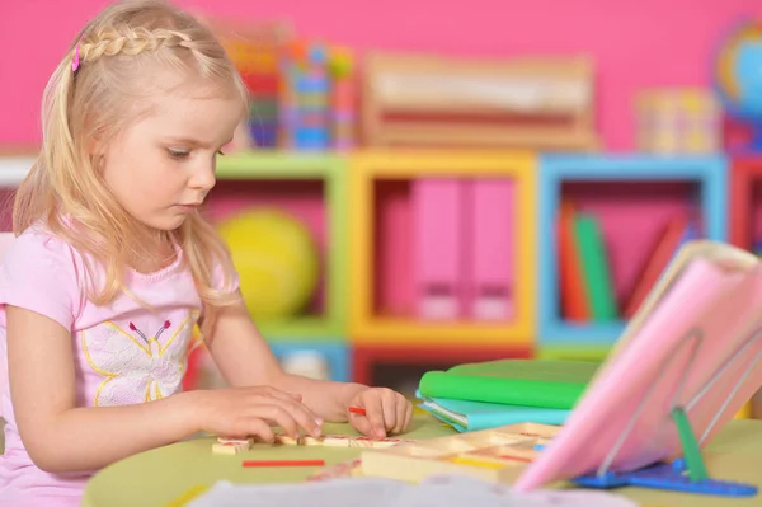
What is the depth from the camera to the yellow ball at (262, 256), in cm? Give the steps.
Edge pixels: (255, 208), (295, 315)
True span parallel to the image plane ≈ 26.5 cm
Apparent span = √((295 - 255)² + (315 - 208)²) = 114 px
Focal length ≈ 1910 px
Depth = focal length × true span / apparent span = 1910 × 26.5 / 114 = 444.0 cm
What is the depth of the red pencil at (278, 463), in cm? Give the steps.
Edge pixels: (241, 463), (324, 462)
True span parallel to the image plane ≈ 9.3 cm
Apparent span = √((324 - 241)² + (463 - 462)²) = 83 px
Depth = focal length × true span / apparent span = 1910 × 9.3 / 83 = 214.0 cm
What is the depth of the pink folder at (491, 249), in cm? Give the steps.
Edge pixels: (494, 178), (493, 320)
True span parallel to the image plane ≈ 32.9 cm
Apparent span = √((494 - 493)² + (320 - 178)²) = 142 px
Depth = focal length × true span / apparent span = 1910 × 32.9 / 142 = 442.5 cm
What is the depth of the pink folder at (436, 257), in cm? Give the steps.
Edge pixels: (437, 178), (436, 319)
True span parallel to the image plane ≈ 32.5 cm
Apparent span = √((437 - 436)² + (319 - 178)²) = 141 px
Depth = focal length × true span / apparent span = 1910 × 32.5 / 141 = 440.2 cm
